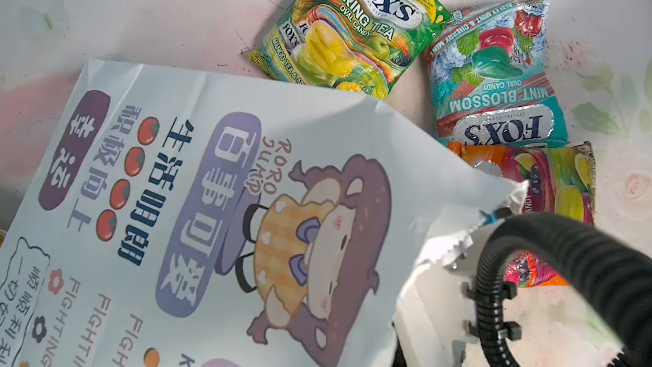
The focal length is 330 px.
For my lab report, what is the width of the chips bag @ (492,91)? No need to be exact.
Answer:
109 millimetres.
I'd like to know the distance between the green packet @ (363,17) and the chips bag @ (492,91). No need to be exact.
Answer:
131 millimetres.
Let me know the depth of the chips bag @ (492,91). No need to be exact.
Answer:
299 millimetres.
